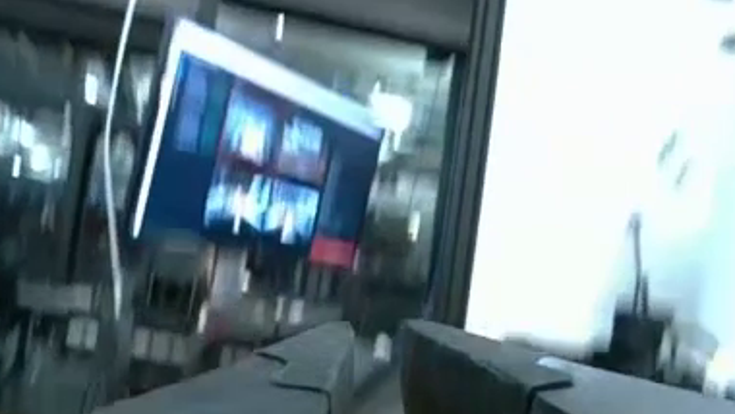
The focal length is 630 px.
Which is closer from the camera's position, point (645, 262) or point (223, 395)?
point (223, 395)

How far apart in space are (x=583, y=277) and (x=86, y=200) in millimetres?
1605

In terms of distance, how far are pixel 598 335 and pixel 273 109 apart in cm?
56.0

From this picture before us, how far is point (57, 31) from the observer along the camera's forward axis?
1.988 metres

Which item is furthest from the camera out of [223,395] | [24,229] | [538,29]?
[24,229]

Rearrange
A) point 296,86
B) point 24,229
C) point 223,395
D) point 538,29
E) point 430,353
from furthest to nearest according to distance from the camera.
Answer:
point 24,229, point 296,86, point 538,29, point 430,353, point 223,395

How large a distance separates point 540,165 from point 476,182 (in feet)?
0.661

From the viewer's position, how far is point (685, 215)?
2.909 ft

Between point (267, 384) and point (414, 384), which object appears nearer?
point (267, 384)

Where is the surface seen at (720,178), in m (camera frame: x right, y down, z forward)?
(0.485, -0.037, 0.901)

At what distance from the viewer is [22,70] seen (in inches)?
76.78

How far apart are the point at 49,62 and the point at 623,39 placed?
176.8 centimetres

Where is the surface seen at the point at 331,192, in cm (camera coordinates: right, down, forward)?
(-6.3, -2.3, 106.9)

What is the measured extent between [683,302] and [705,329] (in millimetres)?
45

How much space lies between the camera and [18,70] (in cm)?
194.8

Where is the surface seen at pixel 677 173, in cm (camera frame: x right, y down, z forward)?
(42.2, -4.5, 89.0)

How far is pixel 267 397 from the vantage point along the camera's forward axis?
60 mm

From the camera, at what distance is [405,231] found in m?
1.926

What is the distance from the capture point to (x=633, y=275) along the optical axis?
2.853 ft

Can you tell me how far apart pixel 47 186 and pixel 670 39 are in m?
1.760

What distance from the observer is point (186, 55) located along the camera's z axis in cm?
81.8

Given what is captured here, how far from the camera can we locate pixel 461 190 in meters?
0.668
